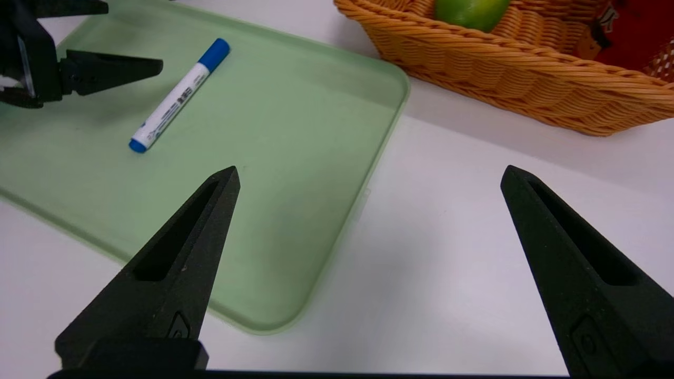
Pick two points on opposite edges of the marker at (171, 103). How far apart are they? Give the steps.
Physical size ≈ 14.4 cm
Endpoints: (133, 150), (225, 41)
Size in pixels = √((225 − 133)² + (150 − 41)²) = 143 px
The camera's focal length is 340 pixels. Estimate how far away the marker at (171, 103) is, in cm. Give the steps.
Distance from the camera = focal length × physical size ÷ size in pixels = 340 × 14.4 ÷ 143 = 34.2 cm
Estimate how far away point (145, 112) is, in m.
0.34
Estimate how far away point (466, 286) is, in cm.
25.0
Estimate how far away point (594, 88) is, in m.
0.23
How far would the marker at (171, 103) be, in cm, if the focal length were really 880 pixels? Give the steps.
Distance from the camera = focal length × physical size ÷ size in pixels = 880 × 14.4 ÷ 143 = 88.6 cm
